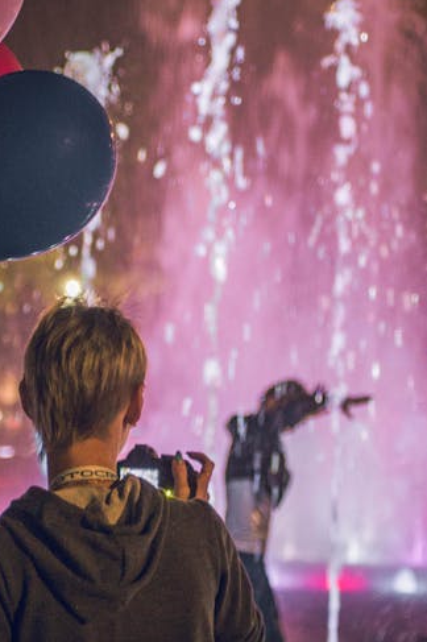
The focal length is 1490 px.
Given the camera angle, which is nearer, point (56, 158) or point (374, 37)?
point (56, 158)

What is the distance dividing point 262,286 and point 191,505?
1502cm

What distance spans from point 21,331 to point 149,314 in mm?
28707

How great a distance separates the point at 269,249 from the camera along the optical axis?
17518mm

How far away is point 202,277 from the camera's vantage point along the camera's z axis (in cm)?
1842

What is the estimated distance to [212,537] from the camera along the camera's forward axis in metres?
2.27

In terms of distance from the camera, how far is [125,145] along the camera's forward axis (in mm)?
23043

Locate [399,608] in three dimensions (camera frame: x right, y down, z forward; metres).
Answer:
(1.32, 2.04, 10.64)

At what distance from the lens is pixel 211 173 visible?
19263 millimetres

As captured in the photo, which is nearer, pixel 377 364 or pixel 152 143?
pixel 377 364

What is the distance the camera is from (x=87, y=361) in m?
2.25

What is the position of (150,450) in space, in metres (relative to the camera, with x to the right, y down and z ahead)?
(-0.17, 0.36, 4.15)

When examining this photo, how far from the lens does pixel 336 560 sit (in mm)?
12465

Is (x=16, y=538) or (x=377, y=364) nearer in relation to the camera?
(x=16, y=538)

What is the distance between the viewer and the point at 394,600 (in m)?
11.0

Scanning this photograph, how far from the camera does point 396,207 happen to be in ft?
58.5

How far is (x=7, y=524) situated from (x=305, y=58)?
1698cm

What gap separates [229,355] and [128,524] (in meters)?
14.6

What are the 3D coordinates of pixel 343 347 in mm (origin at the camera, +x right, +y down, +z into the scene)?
(1432, 291, 16543)

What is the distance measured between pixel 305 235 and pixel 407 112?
207 centimetres

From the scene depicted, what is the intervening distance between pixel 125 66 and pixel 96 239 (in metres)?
3.60

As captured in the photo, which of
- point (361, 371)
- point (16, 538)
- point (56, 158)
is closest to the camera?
point (16, 538)

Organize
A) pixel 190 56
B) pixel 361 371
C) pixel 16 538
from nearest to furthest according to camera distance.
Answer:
pixel 16 538 → pixel 361 371 → pixel 190 56
